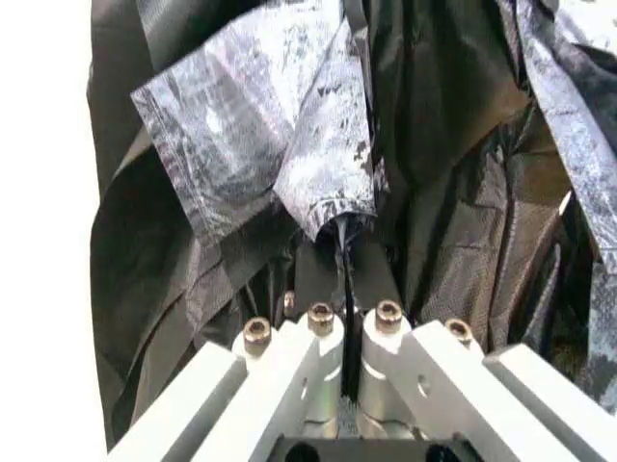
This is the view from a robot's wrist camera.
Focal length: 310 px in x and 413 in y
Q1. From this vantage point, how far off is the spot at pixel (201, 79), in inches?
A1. 5.3 in

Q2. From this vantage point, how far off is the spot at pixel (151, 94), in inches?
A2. 5.1 in

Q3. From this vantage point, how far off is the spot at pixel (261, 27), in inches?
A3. 5.2 in

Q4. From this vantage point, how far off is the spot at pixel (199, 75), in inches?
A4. 5.2 in

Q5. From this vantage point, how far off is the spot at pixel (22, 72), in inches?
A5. 7.2 in

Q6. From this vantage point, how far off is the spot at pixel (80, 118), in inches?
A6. 7.9 in

